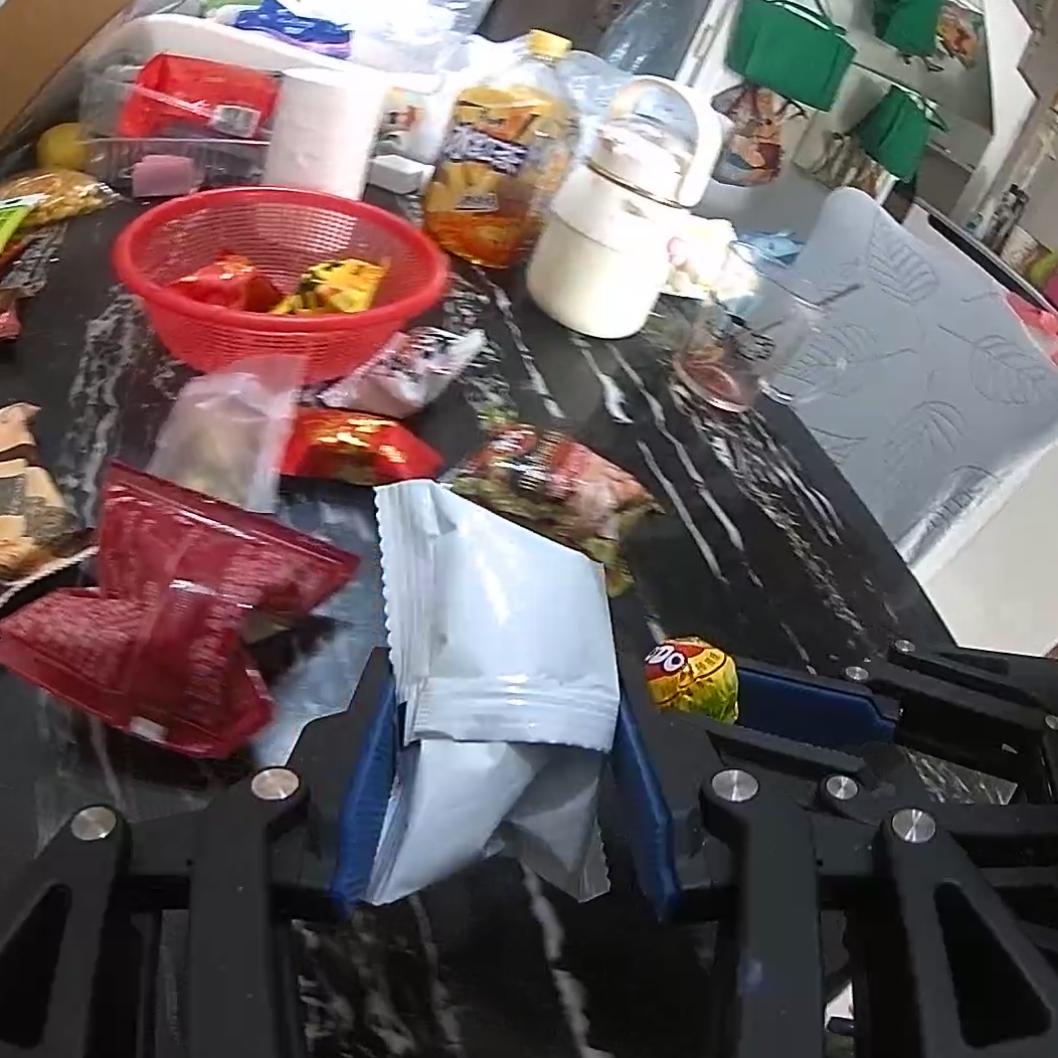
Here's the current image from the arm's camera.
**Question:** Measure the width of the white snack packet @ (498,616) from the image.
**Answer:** ~4.0 cm

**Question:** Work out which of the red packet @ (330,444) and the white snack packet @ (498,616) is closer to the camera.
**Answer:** The white snack packet

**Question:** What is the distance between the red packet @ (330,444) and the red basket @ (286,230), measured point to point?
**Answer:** ~19.8 cm

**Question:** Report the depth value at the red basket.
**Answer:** ~35.6 cm

